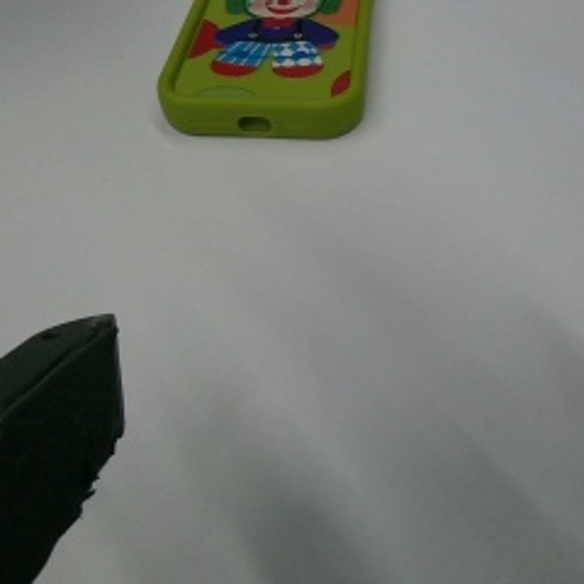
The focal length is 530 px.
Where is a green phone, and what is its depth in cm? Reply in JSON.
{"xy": [271, 62], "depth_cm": 19.7}
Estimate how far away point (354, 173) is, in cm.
17.9
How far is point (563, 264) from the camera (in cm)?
15.5
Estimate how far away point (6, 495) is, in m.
0.060
